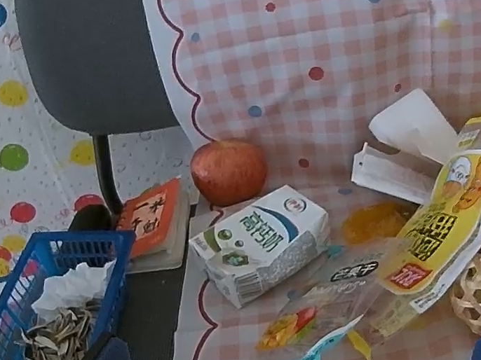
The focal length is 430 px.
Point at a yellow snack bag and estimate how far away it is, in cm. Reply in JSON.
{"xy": [450, 225], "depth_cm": 28.9}
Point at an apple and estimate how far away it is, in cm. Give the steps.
Pixel: (229, 170)
Edges: (193, 181), (265, 159)
Size in pixels = sqrt((265 - 193)**2 + (181 - 159)**2) = 75 px
True size ~ 7.9 cm
Depth = focal length * true size / size in pixels = 430 * 7.9 / 75 = 45.3 cm
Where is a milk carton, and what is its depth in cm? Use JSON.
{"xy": [261, 246], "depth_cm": 36.1}
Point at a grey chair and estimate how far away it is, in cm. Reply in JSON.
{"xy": [85, 57], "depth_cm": 39.3}
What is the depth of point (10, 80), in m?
0.449
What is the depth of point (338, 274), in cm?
30.9
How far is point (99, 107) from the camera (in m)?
0.425
